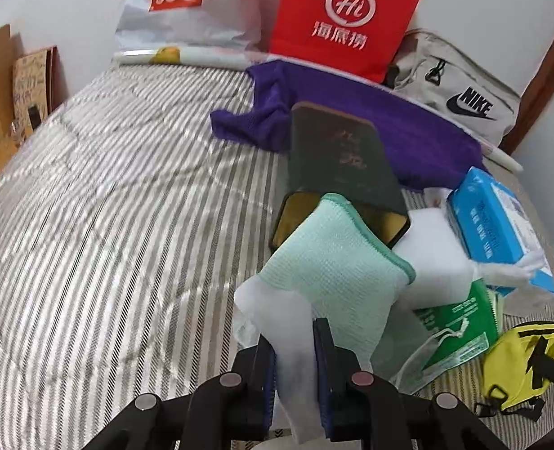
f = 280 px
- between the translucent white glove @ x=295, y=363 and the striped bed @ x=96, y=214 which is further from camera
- The striped bed.
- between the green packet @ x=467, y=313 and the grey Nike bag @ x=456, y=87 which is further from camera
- The grey Nike bag.
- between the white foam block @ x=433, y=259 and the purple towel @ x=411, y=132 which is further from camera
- The purple towel.
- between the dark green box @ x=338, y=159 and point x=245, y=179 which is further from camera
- Point x=245, y=179.
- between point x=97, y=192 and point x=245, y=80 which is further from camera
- Point x=245, y=80.
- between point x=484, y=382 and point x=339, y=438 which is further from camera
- Point x=484, y=382.
